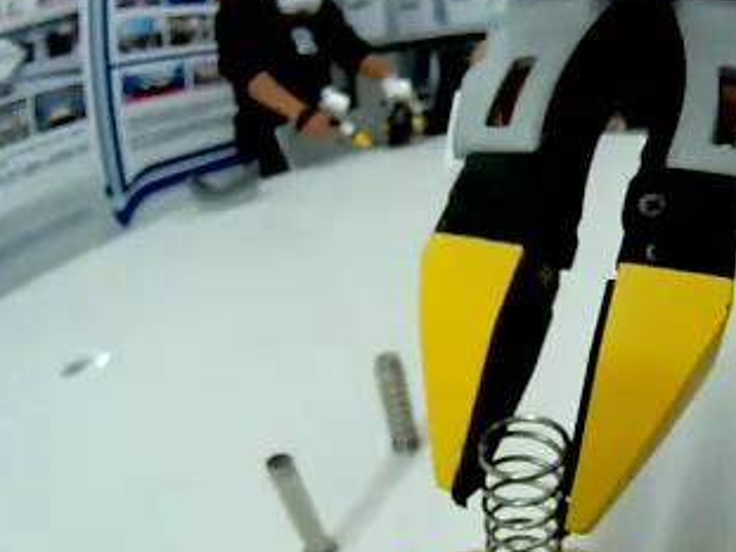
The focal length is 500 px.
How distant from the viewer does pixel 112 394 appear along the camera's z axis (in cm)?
37.8

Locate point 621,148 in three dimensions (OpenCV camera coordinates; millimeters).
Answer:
(643, -351, 1170)

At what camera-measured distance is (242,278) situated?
1.933ft

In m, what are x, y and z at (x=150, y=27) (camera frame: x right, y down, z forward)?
(-1.106, -1.151, 2.027)

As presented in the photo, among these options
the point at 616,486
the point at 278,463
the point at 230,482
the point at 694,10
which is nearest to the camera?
the point at 616,486

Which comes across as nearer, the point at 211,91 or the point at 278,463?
the point at 278,463

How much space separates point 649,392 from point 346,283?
0.449m

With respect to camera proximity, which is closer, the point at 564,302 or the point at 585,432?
the point at 585,432

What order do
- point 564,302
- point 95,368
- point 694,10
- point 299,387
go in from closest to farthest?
point 694,10 → point 299,387 → point 564,302 → point 95,368

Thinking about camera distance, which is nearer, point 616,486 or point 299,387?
point 616,486

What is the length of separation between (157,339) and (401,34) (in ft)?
8.216

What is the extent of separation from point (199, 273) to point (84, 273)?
1.106ft

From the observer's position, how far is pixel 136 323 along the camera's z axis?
1.701 ft

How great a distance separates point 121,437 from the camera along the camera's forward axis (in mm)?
318

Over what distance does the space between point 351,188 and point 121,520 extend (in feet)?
2.746

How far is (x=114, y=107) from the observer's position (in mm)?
1990

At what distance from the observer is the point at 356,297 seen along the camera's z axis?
0.471 meters

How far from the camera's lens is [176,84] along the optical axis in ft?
7.304

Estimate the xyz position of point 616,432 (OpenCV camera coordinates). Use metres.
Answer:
(0.037, 0.024, 0.068)

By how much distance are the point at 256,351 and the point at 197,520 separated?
0.180 metres

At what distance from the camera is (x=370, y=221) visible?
0.734 meters

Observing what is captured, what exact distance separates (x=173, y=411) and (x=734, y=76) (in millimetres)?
365

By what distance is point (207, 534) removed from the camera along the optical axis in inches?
8.84
